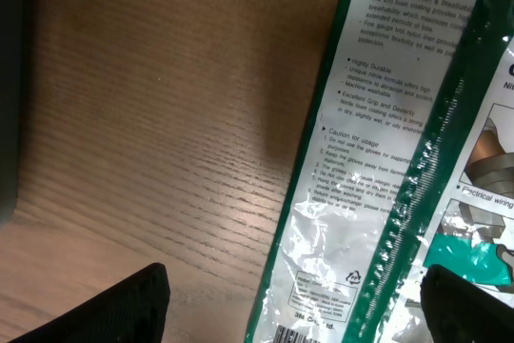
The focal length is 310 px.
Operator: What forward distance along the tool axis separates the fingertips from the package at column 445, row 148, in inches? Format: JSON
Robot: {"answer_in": 2.5}
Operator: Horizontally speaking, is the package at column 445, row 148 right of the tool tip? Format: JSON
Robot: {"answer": true}
